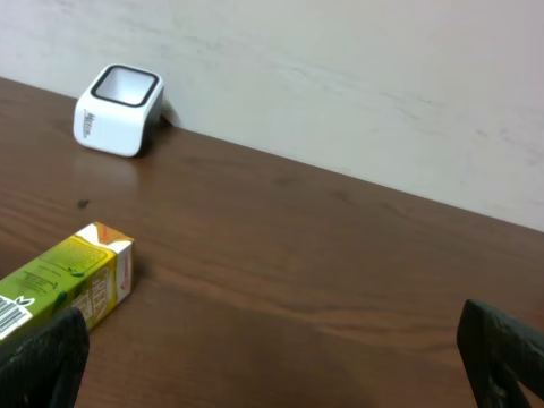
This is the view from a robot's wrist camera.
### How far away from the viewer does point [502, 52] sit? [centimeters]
52.3 cm

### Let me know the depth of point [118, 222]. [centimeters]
37.1 cm

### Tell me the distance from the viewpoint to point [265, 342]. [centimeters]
29.4 cm

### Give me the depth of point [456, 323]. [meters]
0.378 m

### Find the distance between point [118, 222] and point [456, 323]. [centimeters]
36.0 cm

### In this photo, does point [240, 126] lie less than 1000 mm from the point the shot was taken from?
yep

